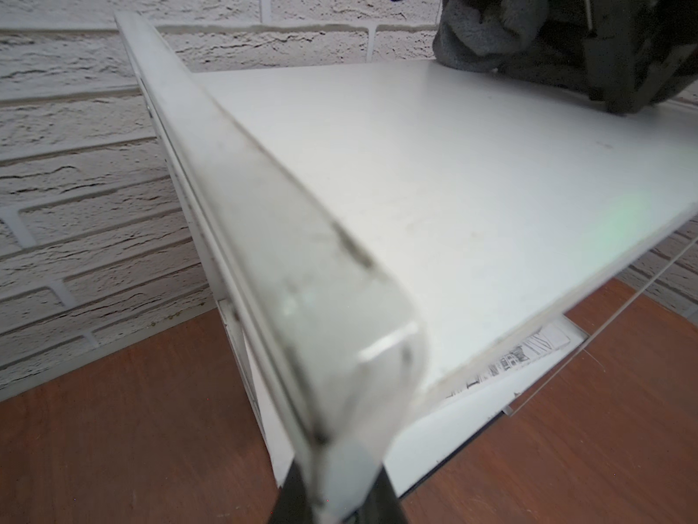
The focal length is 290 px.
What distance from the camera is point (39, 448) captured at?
0.32m

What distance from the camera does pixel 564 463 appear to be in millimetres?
366

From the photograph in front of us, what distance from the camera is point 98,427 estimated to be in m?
0.34

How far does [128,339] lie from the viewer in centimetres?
43.3

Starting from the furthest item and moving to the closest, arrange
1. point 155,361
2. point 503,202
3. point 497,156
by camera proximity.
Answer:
point 155,361 → point 497,156 → point 503,202

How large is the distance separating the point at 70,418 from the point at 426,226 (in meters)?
0.49

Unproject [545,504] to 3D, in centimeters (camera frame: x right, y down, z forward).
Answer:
(22.2, 25.6, 33.4)

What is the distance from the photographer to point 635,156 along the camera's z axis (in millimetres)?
116

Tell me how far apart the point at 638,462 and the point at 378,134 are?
0.53 m

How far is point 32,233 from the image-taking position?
0.31 meters

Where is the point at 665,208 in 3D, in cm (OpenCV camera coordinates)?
(9.5, -1.5, 9.3)

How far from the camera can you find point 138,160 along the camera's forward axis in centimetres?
33.5

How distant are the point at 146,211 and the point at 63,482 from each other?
0.30m

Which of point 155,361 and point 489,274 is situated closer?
point 489,274

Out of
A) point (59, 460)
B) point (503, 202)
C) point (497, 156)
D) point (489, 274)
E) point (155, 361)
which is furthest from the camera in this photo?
point (155, 361)

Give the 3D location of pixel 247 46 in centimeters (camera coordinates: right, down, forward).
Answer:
(-12.4, -24.4, 35.5)

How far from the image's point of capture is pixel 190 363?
0.41m

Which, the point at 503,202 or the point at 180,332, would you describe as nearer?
the point at 503,202

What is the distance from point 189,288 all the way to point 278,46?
353 millimetres

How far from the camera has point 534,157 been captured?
0.11m

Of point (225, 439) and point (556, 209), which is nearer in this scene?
point (556, 209)

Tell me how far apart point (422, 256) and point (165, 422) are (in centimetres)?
42.1

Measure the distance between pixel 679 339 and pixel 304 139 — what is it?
756mm
